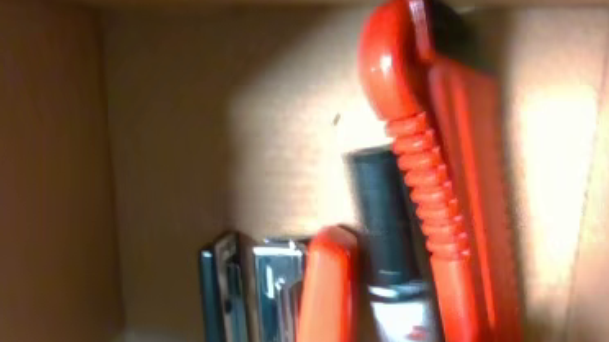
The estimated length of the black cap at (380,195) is 0.032 m.
